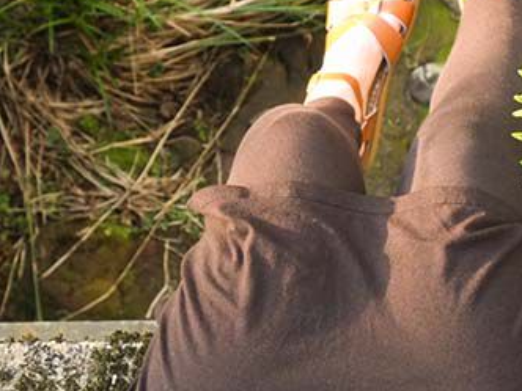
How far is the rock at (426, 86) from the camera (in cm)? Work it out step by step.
Edges: (434, 62), (418, 104)
Actual size ~ 12.4 cm
Apparent size = sqrt((434 - 418)**2 + (104 - 62)**2) = 45 px
Focal length ~ 1090 px
Distance from the camera = focal length * actual size / apparent size = 1090 * 12.4 / 45 = 300.4 cm
